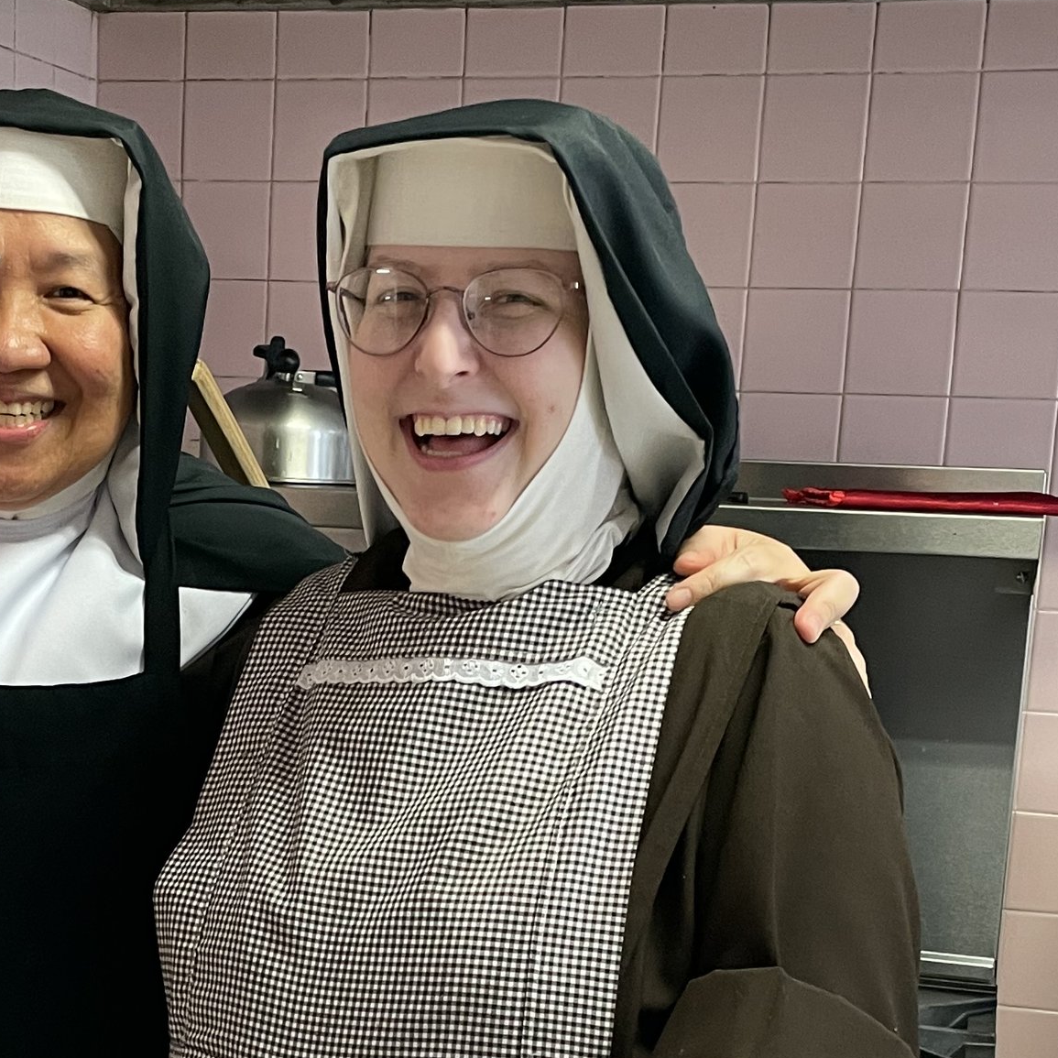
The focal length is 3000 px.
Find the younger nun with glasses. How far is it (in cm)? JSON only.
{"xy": [557, 779], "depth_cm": 149.8}
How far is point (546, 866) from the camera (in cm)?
147.4
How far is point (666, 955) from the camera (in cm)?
147.3
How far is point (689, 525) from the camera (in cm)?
163.2
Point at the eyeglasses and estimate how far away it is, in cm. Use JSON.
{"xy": [484, 306], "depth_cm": 156.5}
